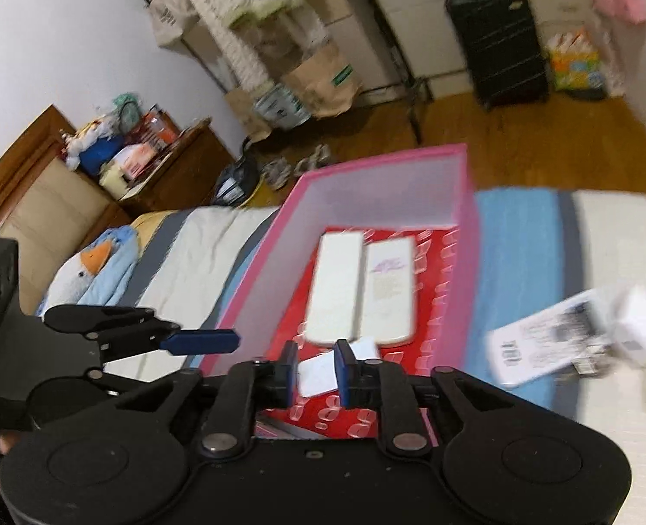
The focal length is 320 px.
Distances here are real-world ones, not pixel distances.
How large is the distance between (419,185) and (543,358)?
0.715 feet

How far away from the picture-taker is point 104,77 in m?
1.023

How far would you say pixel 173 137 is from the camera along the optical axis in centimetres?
107.9

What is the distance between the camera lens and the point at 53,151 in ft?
2.839

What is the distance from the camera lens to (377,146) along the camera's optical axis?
4.513 ft

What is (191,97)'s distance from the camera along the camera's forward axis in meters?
1.422

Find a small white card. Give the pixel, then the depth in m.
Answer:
[319, 377], 0.304 m

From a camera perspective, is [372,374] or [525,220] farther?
[525,220]

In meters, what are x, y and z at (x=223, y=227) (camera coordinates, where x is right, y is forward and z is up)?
(-0.212, 0.659, 0.075)

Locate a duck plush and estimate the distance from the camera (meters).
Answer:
(89,271), 0.724 meters

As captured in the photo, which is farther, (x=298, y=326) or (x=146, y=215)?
(x=146, y=215)

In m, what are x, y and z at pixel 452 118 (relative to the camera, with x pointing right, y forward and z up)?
(0.583, 1.255, 0.649)

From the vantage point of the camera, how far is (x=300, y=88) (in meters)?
1.302

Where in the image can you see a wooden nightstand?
[167,171]

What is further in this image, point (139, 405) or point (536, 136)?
point (536, 136)

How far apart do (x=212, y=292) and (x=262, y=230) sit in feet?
0.470

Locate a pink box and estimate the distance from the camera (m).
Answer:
(258, 258), 0.342 m

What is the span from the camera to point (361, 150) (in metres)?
1.407

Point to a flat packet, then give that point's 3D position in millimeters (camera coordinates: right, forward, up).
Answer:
[544,344], at (189, 220, -67)

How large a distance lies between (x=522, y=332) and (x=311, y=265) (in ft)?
0.840

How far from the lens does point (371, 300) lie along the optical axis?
0.332m

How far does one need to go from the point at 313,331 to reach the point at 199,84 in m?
1.656
